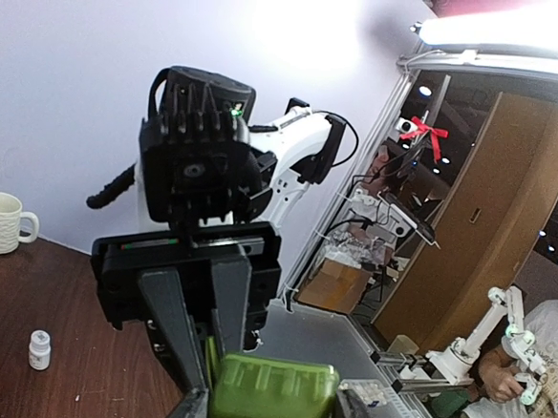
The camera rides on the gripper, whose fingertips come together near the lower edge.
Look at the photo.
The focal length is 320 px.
What is the distance that the fingertips are from the small white bottle near <40, 348>? Reply in plain English.
My estimate: 373 mm.

